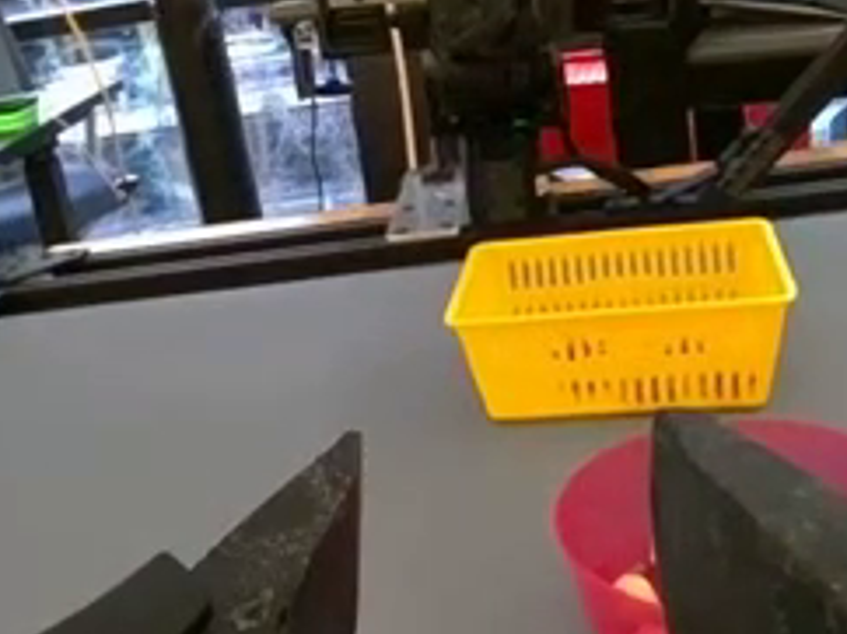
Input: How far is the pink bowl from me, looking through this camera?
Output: 40.4 cm.
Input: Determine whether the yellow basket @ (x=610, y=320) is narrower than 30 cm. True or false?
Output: True.
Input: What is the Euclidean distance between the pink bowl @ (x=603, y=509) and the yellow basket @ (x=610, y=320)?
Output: 12.0 cm.
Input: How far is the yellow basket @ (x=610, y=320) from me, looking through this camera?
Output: 50.4 cm.
